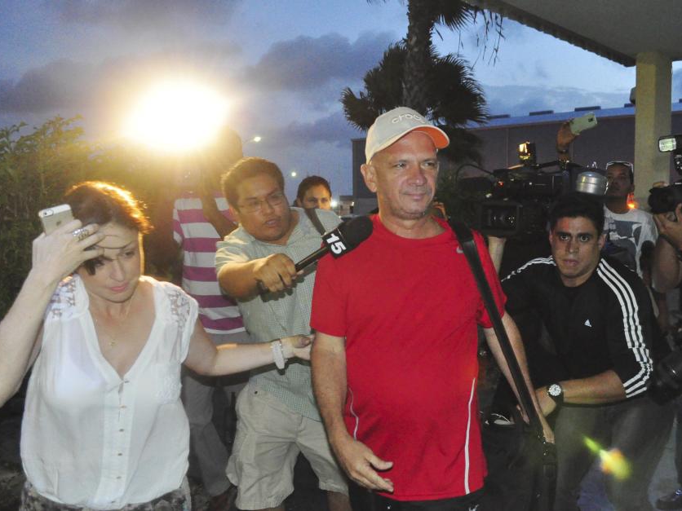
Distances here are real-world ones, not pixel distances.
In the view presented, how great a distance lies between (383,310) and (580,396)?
142cm

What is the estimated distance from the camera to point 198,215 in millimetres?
4671

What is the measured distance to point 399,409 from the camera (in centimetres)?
242

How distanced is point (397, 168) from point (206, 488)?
3.13 metres

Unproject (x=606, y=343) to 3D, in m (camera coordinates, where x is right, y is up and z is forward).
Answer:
(1.47, -0.49, 3.41)

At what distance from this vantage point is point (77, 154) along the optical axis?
456cm

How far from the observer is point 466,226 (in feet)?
8.33

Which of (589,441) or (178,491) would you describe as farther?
(589,441)

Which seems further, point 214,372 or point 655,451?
point 655,451

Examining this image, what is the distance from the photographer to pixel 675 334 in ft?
8.95

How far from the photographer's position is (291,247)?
3.56 meters

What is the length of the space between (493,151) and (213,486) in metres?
37.2

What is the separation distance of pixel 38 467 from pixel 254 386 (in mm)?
1432

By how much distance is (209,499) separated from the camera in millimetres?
4759

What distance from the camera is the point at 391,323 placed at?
2.44 meters

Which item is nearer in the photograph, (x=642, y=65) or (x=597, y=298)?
(x=597, y=298)

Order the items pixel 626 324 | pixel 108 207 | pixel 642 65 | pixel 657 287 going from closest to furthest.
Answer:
pixel 108 207 → pixel 626 324 → pixel 657 287 → pixel 642 65

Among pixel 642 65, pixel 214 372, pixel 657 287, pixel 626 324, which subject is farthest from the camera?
pixel 642 65

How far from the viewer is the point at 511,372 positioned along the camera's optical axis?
256cm

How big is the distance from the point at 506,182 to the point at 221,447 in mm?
2863

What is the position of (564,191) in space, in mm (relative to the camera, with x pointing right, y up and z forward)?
(1417, 408, 3912)

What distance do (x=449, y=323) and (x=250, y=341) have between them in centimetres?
229

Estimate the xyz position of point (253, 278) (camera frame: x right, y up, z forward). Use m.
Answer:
(-0.40, -0.11, 2.90)
